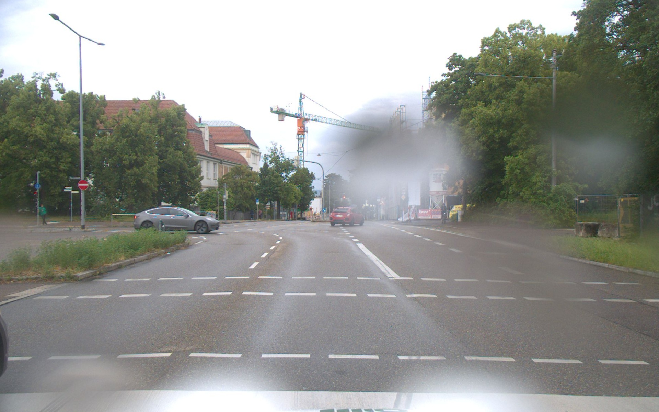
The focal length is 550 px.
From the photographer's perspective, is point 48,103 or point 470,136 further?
point 48,103

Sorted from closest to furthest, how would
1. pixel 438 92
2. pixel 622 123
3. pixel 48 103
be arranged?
pixel 622 123 → pixel 438 92 → pixel 48 103

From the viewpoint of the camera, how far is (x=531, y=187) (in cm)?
3687

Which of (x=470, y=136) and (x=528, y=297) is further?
(x=470, y=136)

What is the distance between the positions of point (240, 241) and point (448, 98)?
2806 cm

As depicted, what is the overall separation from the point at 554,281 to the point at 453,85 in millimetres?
37095

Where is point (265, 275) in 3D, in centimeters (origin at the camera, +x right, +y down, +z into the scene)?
(-154, 152, 1220)

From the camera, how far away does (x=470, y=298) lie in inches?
367

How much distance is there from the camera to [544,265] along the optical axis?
49.6 feet

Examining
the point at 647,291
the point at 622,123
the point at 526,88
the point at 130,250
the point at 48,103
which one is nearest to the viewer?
the point at 647,291

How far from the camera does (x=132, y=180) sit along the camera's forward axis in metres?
51.0

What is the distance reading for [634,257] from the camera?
48.1ft

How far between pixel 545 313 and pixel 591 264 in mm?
8783

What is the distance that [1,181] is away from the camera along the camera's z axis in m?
52.7

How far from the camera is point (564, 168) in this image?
43090mm

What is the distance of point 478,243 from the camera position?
76.9ft

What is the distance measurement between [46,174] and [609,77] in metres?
47.2

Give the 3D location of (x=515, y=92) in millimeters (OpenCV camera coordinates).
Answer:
(12783, -7415, 39290)

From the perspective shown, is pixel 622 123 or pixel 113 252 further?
pixel 622 123

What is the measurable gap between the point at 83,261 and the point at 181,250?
744cm

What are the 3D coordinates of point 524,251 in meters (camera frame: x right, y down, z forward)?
(6.85, 1.67, 20.02)

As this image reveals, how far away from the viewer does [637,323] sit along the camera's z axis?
25.0 feet

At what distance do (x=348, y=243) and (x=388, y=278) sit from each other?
1111 cm
